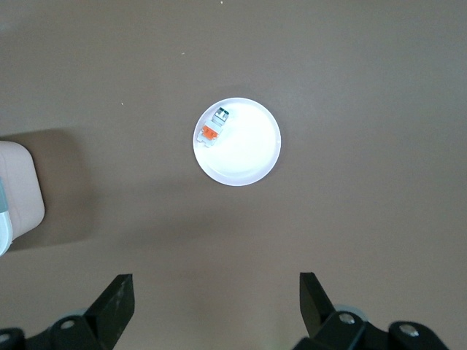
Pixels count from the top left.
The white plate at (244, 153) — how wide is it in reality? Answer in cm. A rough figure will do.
Around 18 cm.
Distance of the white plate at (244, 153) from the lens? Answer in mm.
Around 607 mm.
